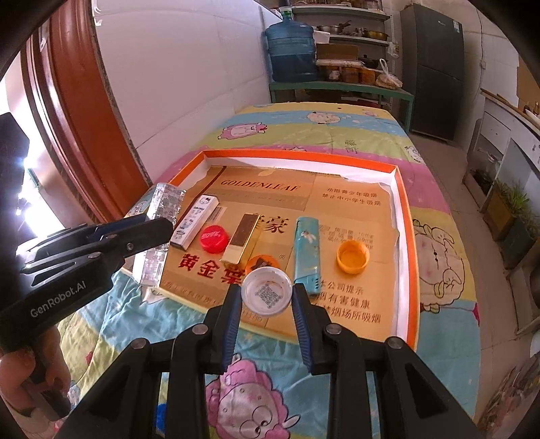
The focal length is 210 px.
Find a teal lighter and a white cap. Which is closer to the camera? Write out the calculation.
Teal lighter: at (306, 236), depth ≈ 19.0 cm
White cap: at (267, 288), depth ≈ 11.5 cm
Depths: 11.5 < 19.0
Closer to the camera: white cap
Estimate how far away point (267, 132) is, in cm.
40.8
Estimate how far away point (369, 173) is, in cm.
24.4
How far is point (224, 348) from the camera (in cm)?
6.8
